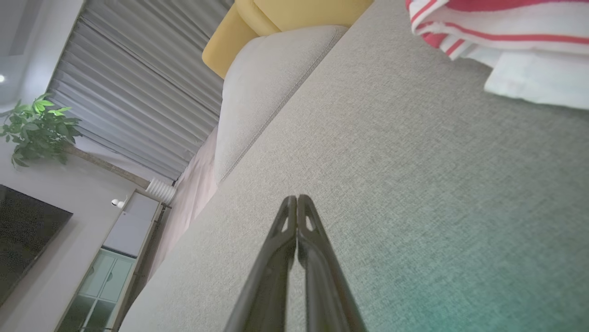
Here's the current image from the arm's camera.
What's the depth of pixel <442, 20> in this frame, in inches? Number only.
5.0
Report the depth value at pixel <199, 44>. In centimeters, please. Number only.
300.2
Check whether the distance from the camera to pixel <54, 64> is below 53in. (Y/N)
N.
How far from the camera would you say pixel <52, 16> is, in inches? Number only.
97.4
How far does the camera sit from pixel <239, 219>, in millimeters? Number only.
275
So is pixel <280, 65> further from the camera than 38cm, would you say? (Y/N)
Y.
